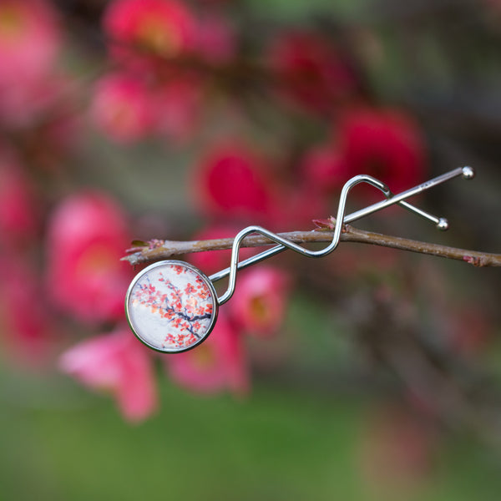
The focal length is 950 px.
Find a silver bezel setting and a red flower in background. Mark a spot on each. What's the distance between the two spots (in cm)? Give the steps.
Silver bezel setting: pixel (146, 272), depth ≈ 17.0 cm
Red flower in background: pixel (88, 257), depth ≈ 27.7 cm
Offset across the image ≈ 2.9 cm
Depth offset = 27.7 - 17.0 = 10.7 cm
Straight-line distance = sqrt(offset across the image^2 + depth offset^2) = sqrt(2.9^2 + 10.7^2) = 11.1 cm
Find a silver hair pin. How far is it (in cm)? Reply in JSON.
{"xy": [193, 295], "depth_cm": 17.0}
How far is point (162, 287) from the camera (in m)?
0.170
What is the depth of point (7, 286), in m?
0.380
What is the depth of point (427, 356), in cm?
30.0
